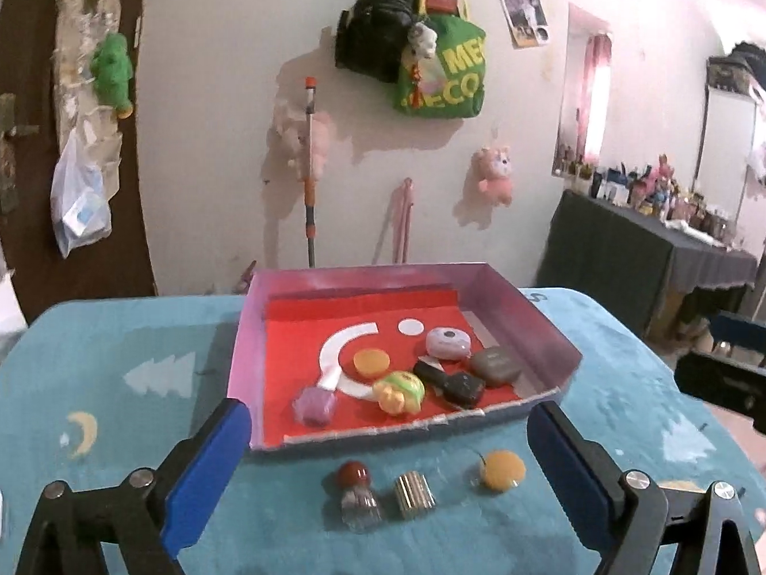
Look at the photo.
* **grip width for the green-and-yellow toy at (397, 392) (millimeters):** 45
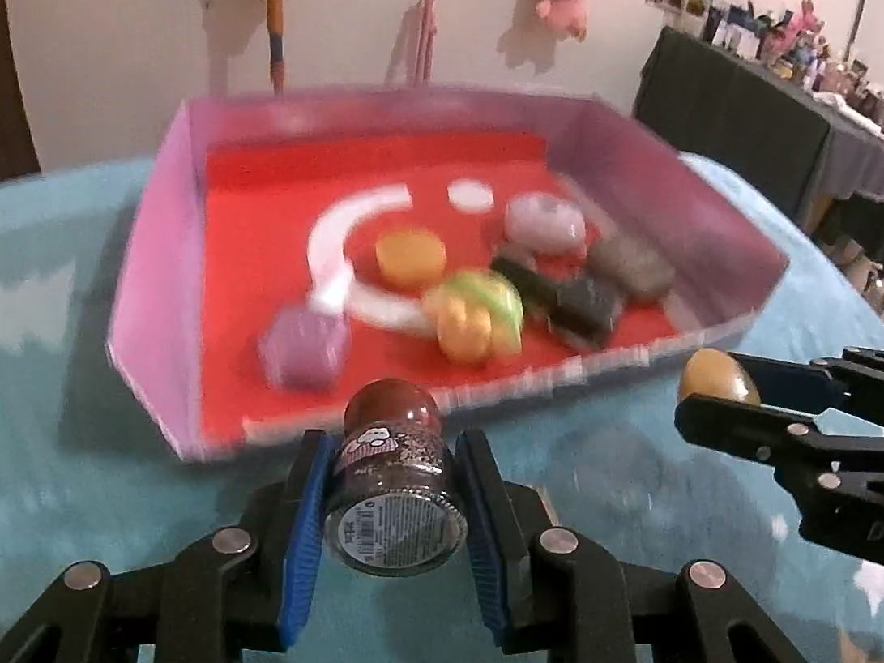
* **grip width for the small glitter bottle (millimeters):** 25
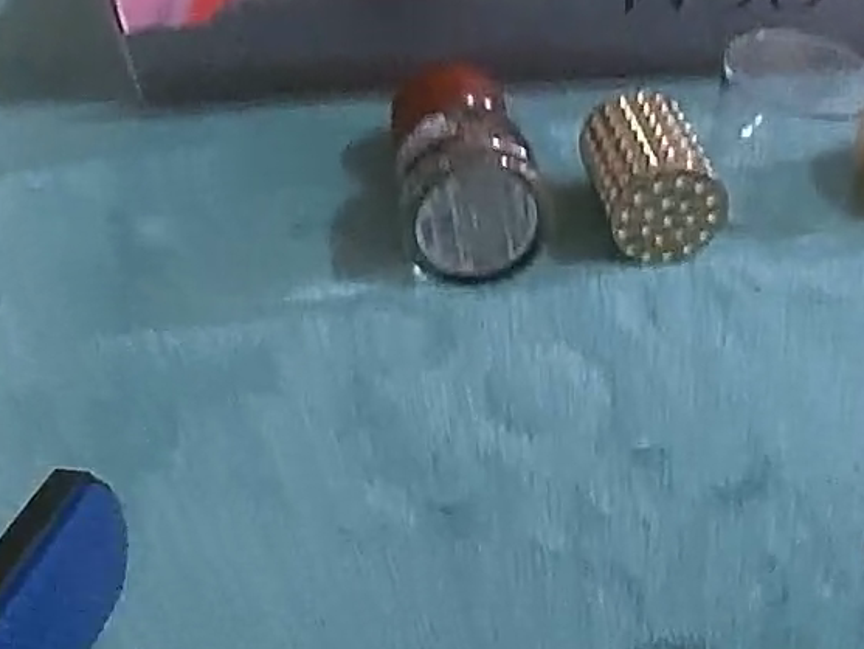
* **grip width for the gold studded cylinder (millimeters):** 23
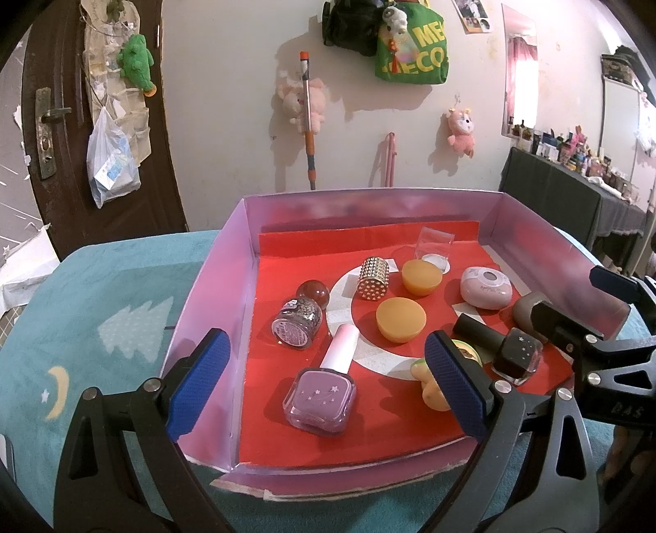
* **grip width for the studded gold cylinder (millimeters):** 24
